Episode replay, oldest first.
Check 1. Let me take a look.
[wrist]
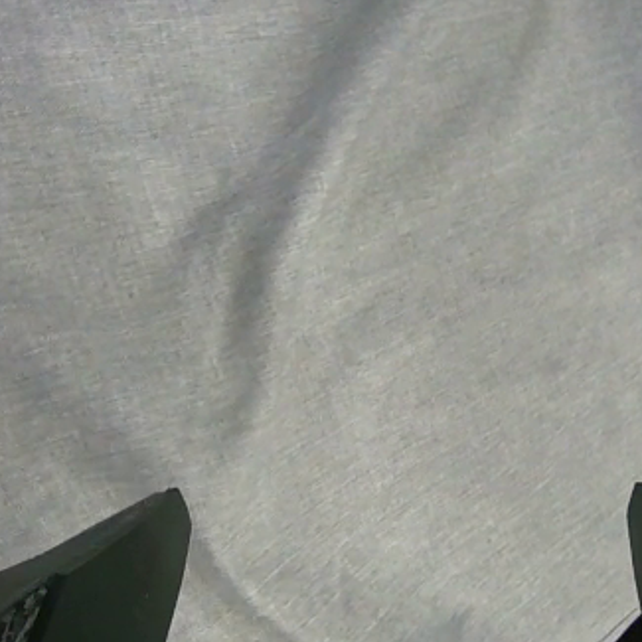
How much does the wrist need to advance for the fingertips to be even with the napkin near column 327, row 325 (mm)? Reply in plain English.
The remaining forward travel before the fingers are even with the napkin near column 327, row 325 is 166mm.
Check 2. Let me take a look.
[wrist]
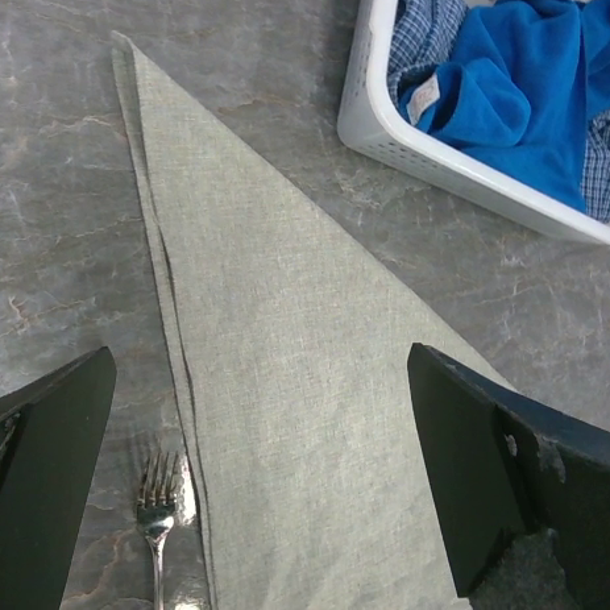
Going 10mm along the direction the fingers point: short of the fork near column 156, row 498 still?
Yes.
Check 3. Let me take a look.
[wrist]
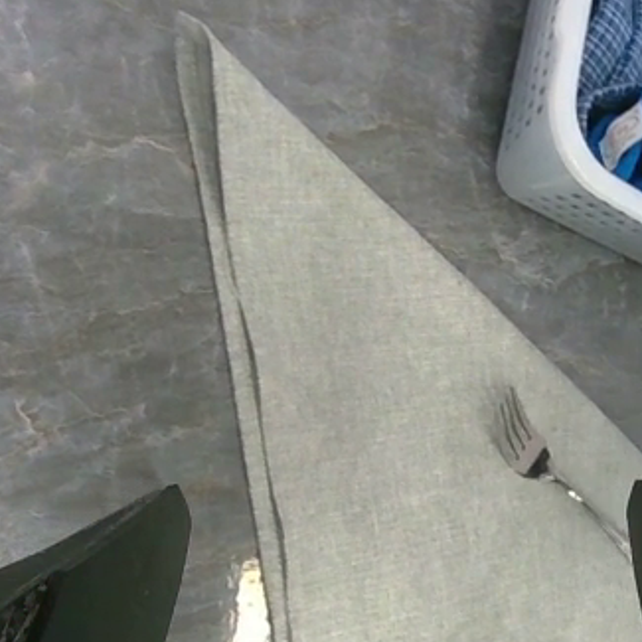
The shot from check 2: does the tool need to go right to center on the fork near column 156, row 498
No.
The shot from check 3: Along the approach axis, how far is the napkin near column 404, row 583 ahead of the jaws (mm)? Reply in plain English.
The along-axis distance from the fingertips to the napkin near column 404, row 583 works out to 101mm.
